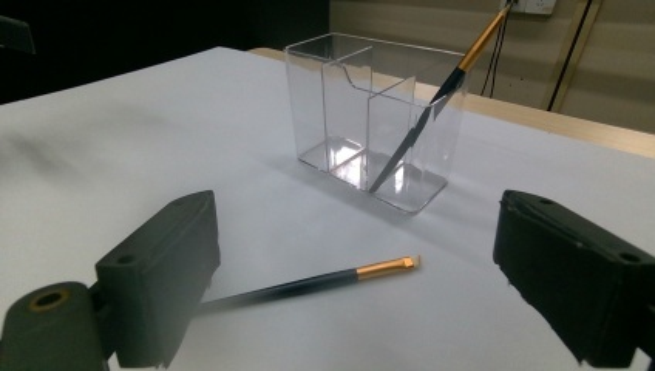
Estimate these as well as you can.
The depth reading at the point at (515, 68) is 129.4 cm.
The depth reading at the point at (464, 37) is 135.8 cm.
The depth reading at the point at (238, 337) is 17.5 cm.
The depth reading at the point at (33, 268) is 22.0 cm.
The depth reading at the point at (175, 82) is 50.0 cm.
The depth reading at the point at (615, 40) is 108.6 cm.
